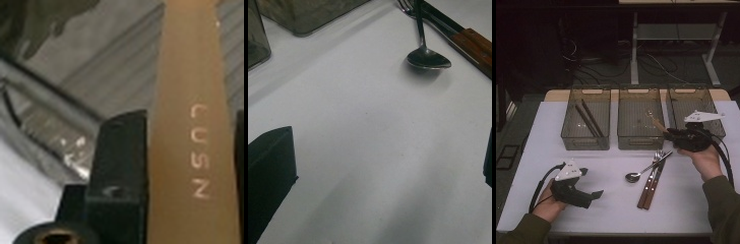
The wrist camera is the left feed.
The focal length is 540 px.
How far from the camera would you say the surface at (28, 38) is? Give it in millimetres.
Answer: 256 mm
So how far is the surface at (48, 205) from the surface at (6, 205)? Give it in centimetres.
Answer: 2.0 cm
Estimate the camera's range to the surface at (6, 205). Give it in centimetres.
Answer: 24.2 cm
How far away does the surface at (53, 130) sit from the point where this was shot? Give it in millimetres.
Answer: 208 mm
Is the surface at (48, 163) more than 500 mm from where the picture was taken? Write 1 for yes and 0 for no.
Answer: 0
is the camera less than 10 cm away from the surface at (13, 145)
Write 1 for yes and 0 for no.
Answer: 0
